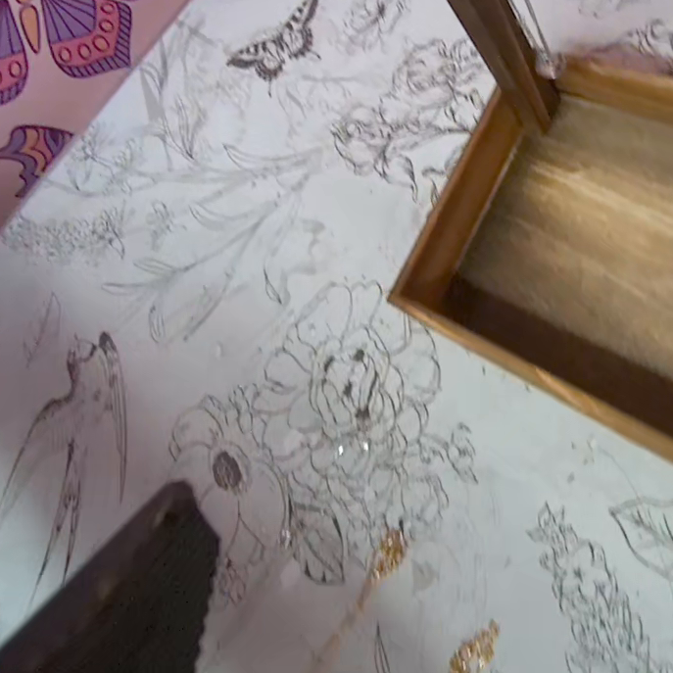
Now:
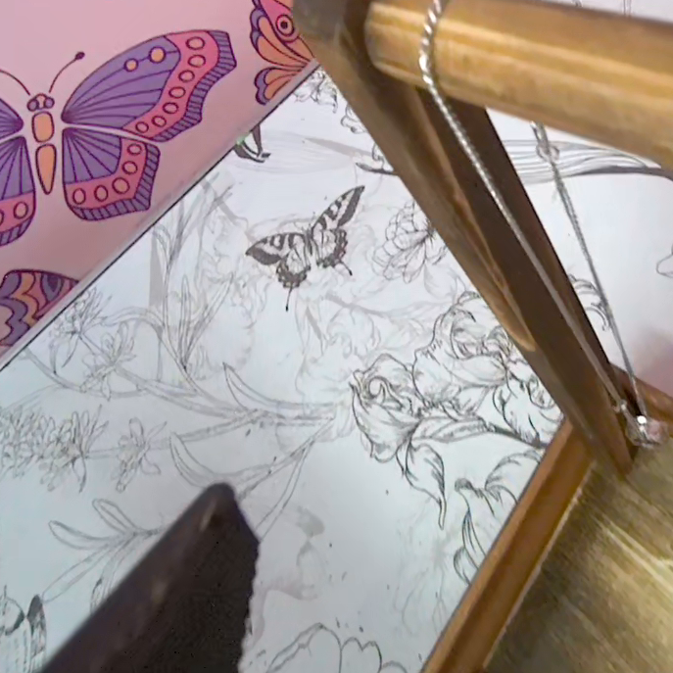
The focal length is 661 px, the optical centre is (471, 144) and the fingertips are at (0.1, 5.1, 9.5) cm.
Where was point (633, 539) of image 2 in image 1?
[554, 167]
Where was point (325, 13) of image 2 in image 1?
out of view
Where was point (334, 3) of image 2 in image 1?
out of view
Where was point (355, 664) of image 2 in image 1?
[362, 298]
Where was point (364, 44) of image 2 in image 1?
out of view
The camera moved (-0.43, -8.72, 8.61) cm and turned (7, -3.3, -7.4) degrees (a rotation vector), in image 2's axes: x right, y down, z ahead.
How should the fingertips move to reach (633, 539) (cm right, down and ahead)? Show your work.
Match in image 1: (554, 167)
Lens distortion: small, but non-square pixels can throw off triangulation
Estimated depth: about 26.9 cm
Right of the camera: about 6.6 cm
Down from the camera: about 15.0 cm
Offset = (right, down, depth) - fingertips = (6.6, 15.0, 26.9) - (0.1, 5.1, 9.5) = (6.5, 9.9, 17.4) cm
Between the fingers? no
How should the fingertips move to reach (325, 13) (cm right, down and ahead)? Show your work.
Match in image 1: out of view, so can't triangulate
Estimated depth: about 11.7 cm
Right of the camera = (x - centre x) * depth / focal length = (325 - 471) * 11.7 / 661 = -2.6 cm
Down from the camera = (y - centre y) * depth / focal length = (13 - 144) * 11.7 / 661 = -2.3 cm
Offset = (right, down, depth) - fingertips = (-2.6, -2.3, 11.7) - (0.1, 5.1, 9.5) = (-2.7, -7.4, 2.2) cm
Between the fingers? no
